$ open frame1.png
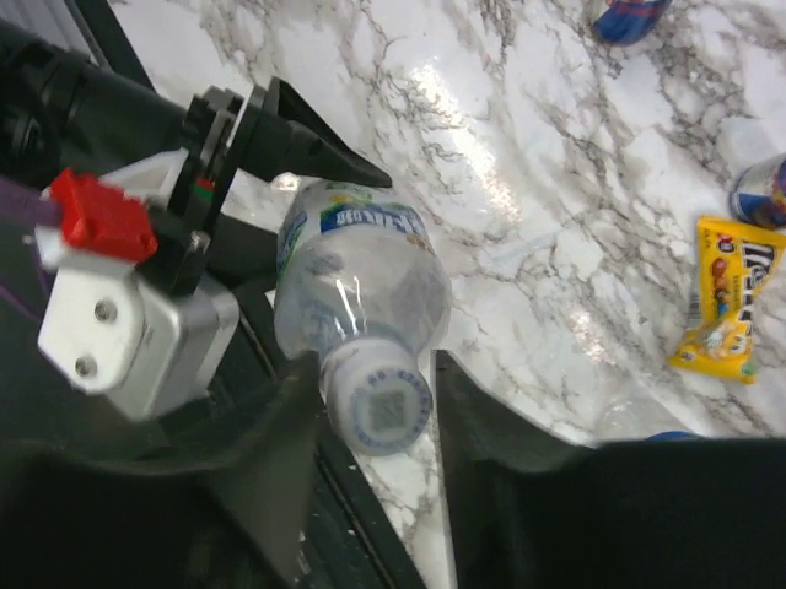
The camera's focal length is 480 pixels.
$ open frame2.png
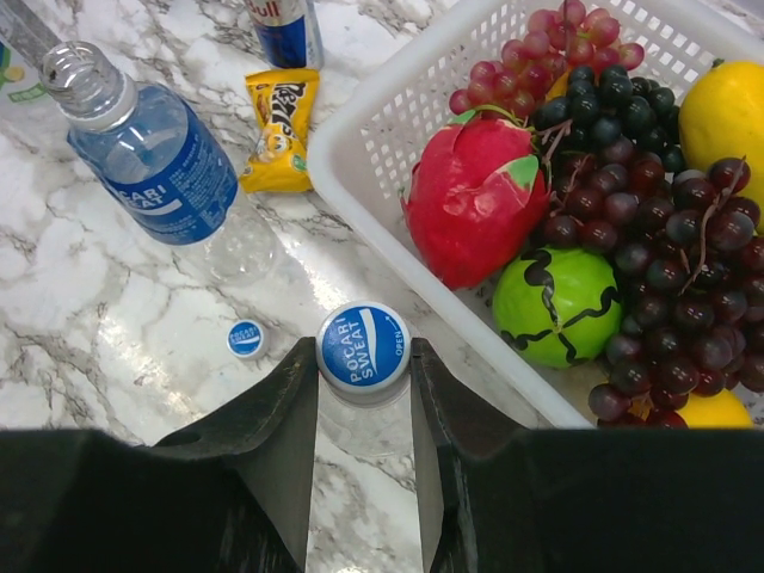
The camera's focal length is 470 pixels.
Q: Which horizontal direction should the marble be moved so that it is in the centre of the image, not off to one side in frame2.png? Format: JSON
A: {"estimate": "right"}
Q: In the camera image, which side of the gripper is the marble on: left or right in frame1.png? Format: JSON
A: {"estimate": "right"}
